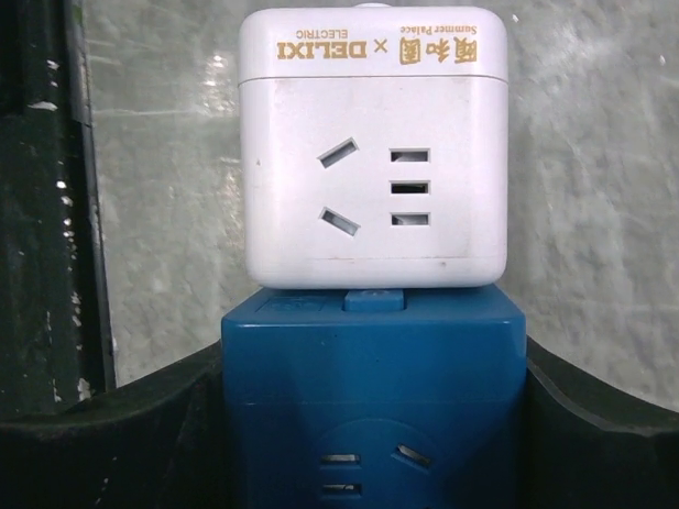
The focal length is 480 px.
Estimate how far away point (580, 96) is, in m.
0.155
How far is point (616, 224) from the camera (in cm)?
15.6
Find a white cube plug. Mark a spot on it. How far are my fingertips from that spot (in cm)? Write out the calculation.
Where the fingertips would meet: at (384, 321), depth ≈ 14.9 cm
White cube plug: at (372, 83), depth ≈ 9.4 cm
Forward = object depth - fingertip depth = 9.4 - 14.9 = -5.5 cm
Right of the fingertips ≈ 0.0 cm
Down from the fingertips ≈ -5.4 cm
Distance = √(forward² + right² + down²) = √((-5.5)² + 0.0² + (-5.4)²) = 7.7 cm
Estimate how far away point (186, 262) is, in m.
0.154
